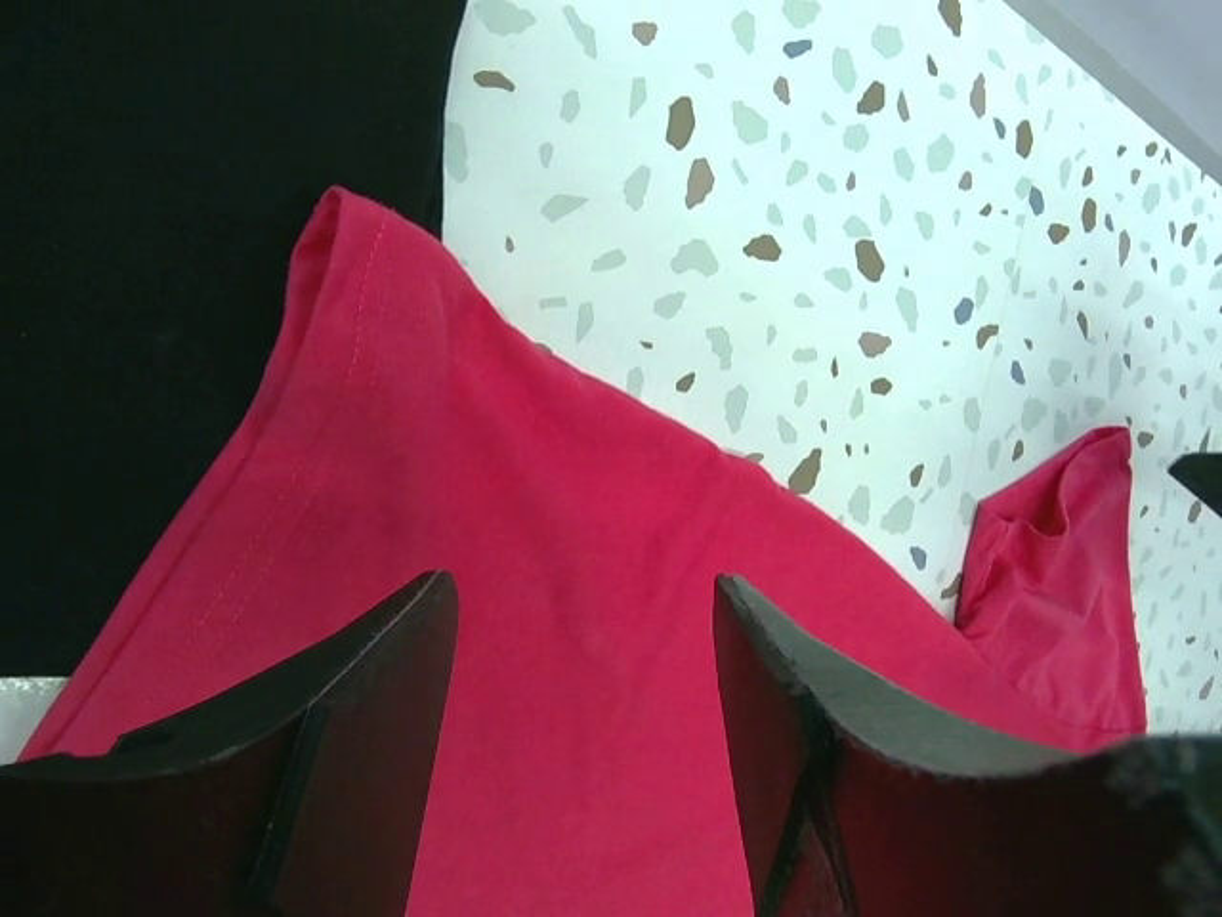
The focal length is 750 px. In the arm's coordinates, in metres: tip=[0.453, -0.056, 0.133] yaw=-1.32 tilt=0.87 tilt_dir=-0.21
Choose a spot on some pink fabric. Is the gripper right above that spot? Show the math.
Pink fabric: pixel (413, 440)
Going straight down, the gripper lands at: (445, 515)
Error right in the image: about -0.012 m
Error up in the image: about 0.025 m
Image right, in the arm's axes = (cos(yaw), sin(yaw)) = (cos(-1.32), sin(-1.32)) = (0.248, -0.969)
Image up, in the arm's axes = (-sin(yaw), cos(yaw)) = (0.969, 0.248)
Move = error right * image right + error up * image up = -0.012 * (0.248, -0.969) + 0.025 * (0.969, 0.248) = (0.021, 0.018) m
Target = tip + move = (0.453, -0.056) + (0.021, 0.018) = (0.474, -0.038) m
Length of the move = sqrt(0.021^2 + 0.018^2) = 0.028 m
Lined up (within 0.02 m)? 0.028 >= 0.02, so no
